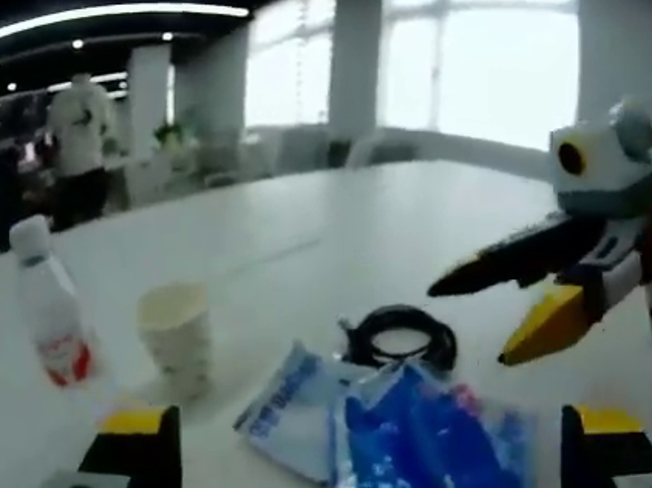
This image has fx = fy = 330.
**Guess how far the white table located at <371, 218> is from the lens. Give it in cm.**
It's about 73.2 cm away.

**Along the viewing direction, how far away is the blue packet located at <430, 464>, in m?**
0.148 m or so.

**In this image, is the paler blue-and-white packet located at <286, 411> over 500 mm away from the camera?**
no

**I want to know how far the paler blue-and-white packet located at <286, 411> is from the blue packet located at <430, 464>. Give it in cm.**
That's roughly 11.6 cm.

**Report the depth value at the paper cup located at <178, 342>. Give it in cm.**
I'd say 22.3 cm.

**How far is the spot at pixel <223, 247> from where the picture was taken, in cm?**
Estimated at 57.1 cm.

